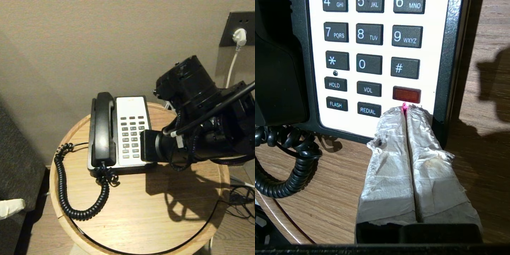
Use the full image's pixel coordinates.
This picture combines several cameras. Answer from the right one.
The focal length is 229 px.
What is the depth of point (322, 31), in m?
0.13
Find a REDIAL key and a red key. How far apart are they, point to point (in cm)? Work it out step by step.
REDIAL key: at (369, 110), depth ≈ 13.7 cm
Red key: at (406, 94), depth ≈ 12.4 cm
Difference across the image ≈ 2.3 cm
Depth difference = 13.7 − 12.4 = 1.3 cm
Straight-line distance = √(difference across the image² + depth difference²) = √(2.3² + 1.3²) = 2.6 cm
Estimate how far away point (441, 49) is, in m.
0.11
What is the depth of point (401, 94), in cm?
12.5
